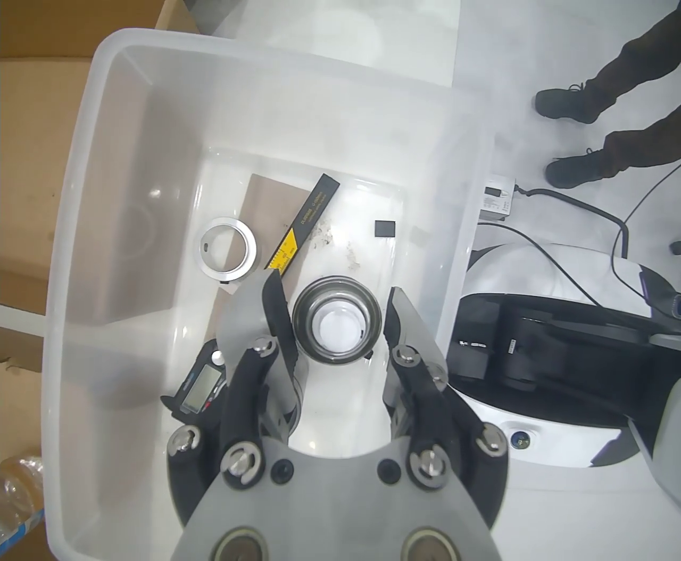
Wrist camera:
Check whether the distance from the camera to the point at (x=476, y=65) is below 140 centimeters. Yes.
Report the depth value at the point at (x=212, y=156). No need to be exact. Reply in plain English. The picture puts the point at (x=212, y=156) at a depth of 20 centimeters.
How far into the scene is the point at (x=210, y=43), counting from the camera? No need to be exact. Reply in plain English. Measured from the camera, the point at (x=210, y=43) is 11 centimeters away.
Estimate how far from the lens the point at (x=256, y=117) is. No need to be exact. Reply in plain English. The distance between the camera and the point at (x=256, y=117) comes out to 16 centimeters.
